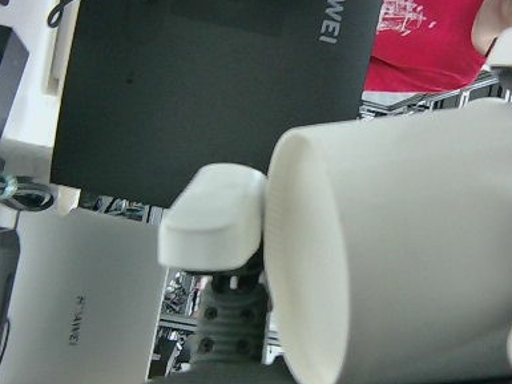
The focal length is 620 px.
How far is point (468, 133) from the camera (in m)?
0.120
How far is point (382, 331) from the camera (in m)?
0.107
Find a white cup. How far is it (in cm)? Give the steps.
Pixel: (407, 223)
Edges: (425, 114), (454, 380)
Size in pixels = √((454 − 425)² + (380 − 114)²) = 268 px
Real size ≈ 5.1 cm
Distance from the camera = focal length × real size / size in pixels = 620 × 5.1 / 268 = 11.8 cm
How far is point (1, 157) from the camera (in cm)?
72.8
